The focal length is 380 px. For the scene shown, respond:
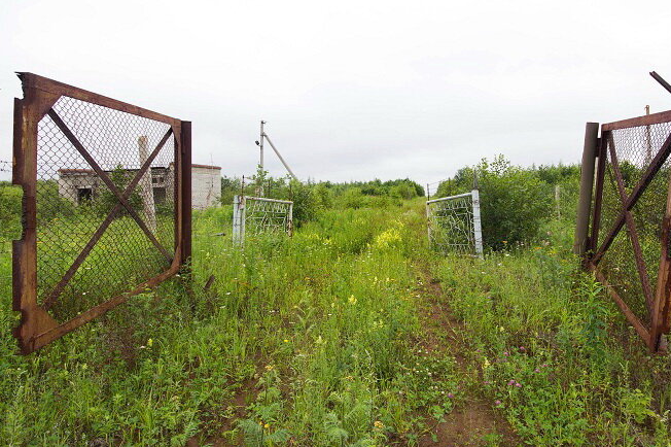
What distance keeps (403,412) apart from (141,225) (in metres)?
2.91

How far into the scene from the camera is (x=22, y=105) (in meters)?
2.50

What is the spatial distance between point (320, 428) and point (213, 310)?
2.40m

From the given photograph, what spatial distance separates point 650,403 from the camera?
2.90 m

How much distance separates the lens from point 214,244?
6954 millimetres

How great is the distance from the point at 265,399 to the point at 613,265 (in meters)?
3.94

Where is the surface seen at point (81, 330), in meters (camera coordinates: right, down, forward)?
(-2.36, 0.99, 3.70)

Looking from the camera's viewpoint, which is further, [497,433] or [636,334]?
[636,334]

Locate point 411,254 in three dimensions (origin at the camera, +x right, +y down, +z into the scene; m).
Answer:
(1.46, 0.60, 7.37)

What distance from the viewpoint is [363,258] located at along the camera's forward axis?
22.8 feet

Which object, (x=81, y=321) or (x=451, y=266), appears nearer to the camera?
(x=81, y=321)

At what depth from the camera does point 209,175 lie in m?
20.2

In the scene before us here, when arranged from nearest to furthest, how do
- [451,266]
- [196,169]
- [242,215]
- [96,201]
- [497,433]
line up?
[497,433]
[96,201]
[451,266]
[242,215]
[196,169]

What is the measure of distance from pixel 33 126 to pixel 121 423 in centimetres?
209

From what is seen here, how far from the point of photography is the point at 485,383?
10.2 ft

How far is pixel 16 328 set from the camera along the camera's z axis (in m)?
2.58

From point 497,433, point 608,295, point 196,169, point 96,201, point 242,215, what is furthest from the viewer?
point 196,169

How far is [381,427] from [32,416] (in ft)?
7.67

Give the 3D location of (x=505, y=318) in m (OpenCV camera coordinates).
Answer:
(1.83, 1.02, 4.12)

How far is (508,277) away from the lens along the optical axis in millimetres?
5177

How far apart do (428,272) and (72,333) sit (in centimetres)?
479

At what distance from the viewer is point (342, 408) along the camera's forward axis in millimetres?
2718

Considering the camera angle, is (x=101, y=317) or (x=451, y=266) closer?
(x=101, y=317)
